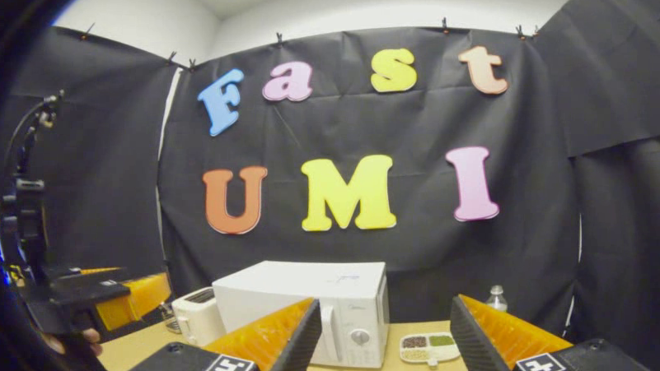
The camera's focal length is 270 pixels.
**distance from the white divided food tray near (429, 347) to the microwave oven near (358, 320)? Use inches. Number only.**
10.3

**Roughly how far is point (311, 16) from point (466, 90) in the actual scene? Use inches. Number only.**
53.6

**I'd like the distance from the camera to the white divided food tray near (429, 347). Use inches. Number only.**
21.1

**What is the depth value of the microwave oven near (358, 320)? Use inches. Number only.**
19.1

